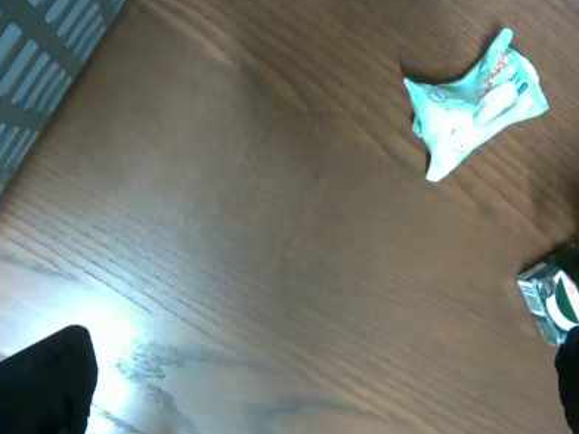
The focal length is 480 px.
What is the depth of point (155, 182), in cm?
33.6
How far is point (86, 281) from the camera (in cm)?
32.5
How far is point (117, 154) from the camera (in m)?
0.330
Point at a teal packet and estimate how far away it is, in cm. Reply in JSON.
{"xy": [464, 109], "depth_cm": 35.1}
